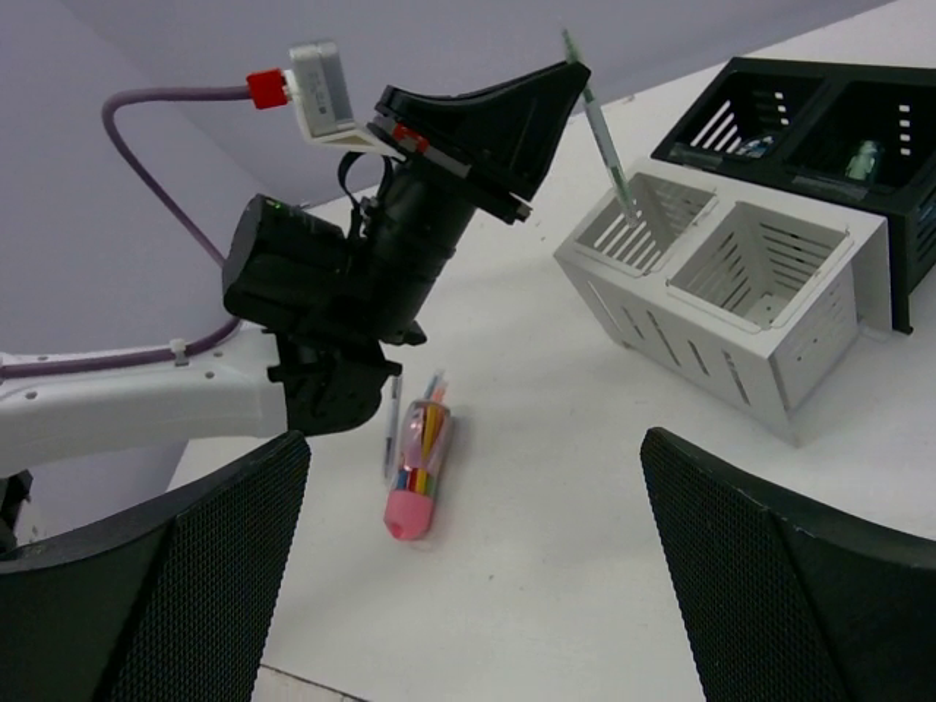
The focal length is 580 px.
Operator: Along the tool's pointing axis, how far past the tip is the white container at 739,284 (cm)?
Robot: ~23 centimeters
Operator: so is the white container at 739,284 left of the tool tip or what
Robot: no
